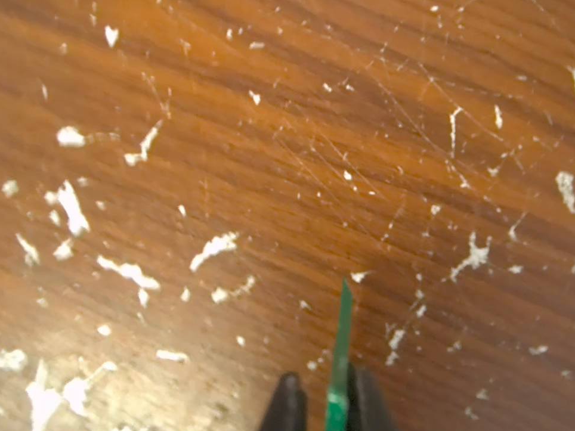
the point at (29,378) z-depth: 13.7 cm
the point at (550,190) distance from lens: 12.4 cm
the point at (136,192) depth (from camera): 13.8 cm
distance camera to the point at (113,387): 13.4 cm
